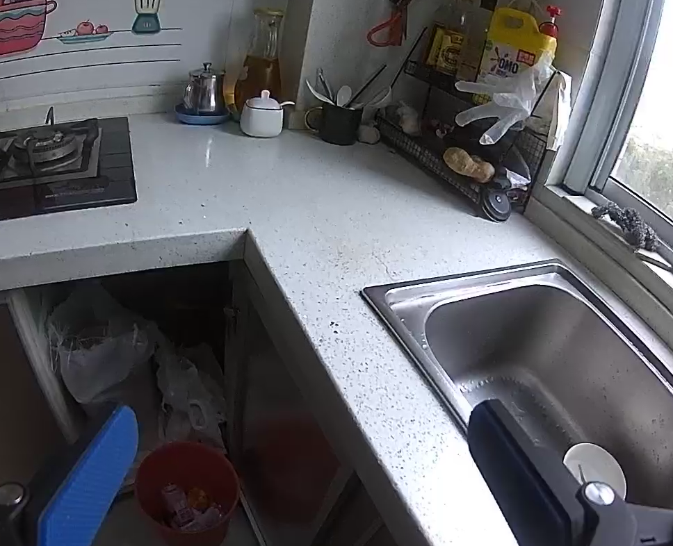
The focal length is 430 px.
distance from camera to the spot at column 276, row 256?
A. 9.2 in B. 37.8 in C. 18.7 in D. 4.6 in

C

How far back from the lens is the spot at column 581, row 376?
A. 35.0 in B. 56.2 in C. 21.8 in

C

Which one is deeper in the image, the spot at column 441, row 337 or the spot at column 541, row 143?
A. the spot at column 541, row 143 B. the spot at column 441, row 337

A

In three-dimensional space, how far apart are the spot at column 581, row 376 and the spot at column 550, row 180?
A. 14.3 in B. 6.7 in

A

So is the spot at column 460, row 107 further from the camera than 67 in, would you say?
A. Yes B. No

B

